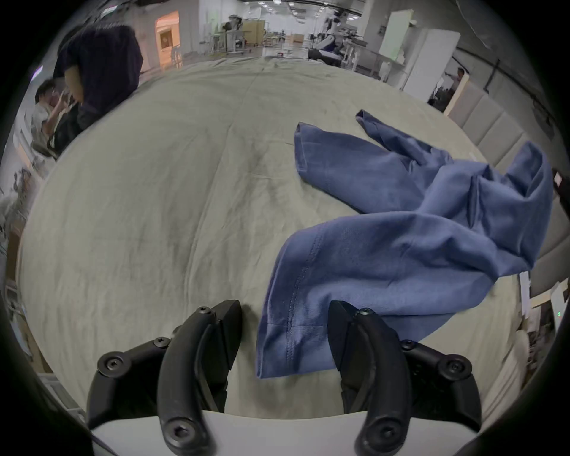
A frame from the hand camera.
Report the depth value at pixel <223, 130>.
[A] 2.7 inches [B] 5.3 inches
B

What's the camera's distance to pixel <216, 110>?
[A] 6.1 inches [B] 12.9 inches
A

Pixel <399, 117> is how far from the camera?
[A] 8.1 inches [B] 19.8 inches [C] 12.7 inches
A

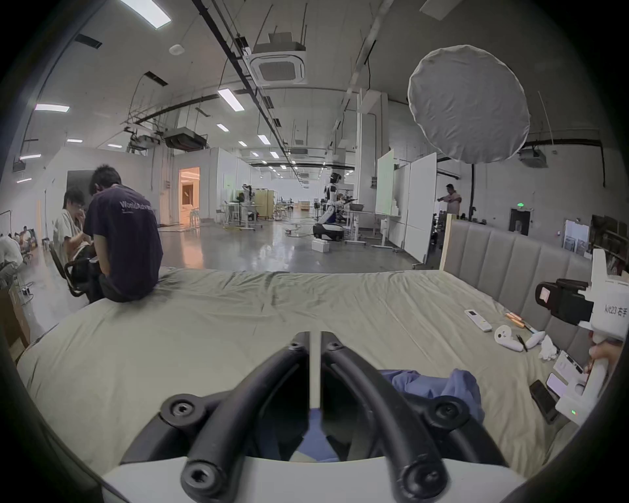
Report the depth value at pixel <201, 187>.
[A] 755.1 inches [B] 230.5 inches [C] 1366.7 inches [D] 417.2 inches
B

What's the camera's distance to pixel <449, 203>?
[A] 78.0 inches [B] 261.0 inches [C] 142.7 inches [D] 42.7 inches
C

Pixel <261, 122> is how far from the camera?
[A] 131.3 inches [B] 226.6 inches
B

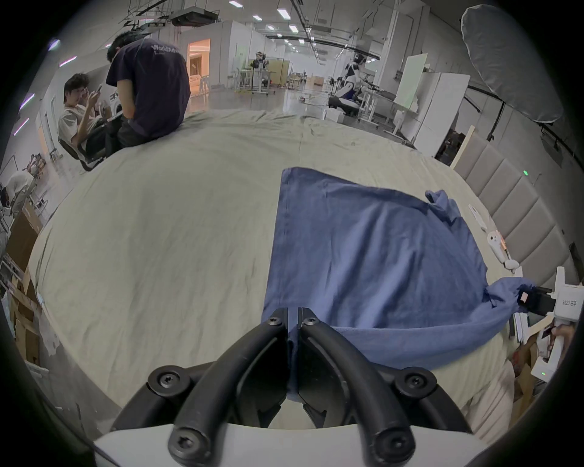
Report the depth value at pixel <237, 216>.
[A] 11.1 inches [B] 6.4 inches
A

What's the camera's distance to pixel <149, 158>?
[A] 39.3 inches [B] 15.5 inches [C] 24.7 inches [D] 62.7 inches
B

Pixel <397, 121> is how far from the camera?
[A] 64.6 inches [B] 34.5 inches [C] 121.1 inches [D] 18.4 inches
C

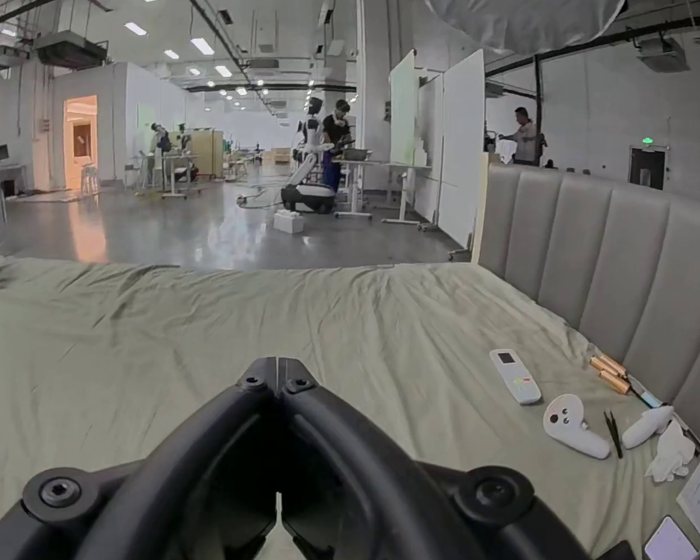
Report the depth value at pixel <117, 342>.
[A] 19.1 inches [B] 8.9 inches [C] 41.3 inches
A

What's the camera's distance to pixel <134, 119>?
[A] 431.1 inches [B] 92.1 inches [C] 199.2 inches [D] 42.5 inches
C

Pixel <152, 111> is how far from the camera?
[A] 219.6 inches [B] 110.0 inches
A

